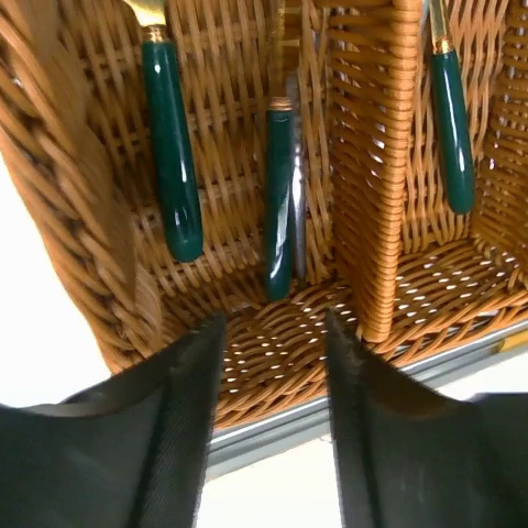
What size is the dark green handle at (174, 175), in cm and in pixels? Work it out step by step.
Actual span ≈ 7.8 cm
Edges: (155, 41), (187, 261)
Span in pixels = sqrt((187 - 155)^2 + (261 - 41)^2) = 222 px
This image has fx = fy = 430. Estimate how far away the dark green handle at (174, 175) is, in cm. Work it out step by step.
Distance from the camera = focal length * actual span / span in pixels = 430 * 7.8 / 222 = 15.1 cm
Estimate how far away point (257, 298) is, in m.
0.21
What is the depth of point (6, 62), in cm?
8.9
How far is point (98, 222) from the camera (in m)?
0.12
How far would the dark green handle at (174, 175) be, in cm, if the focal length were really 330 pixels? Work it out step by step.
Distance from the camera = focal length * actual span / span in pixels = 330 * 7.8 / 222 = 11.6 cm
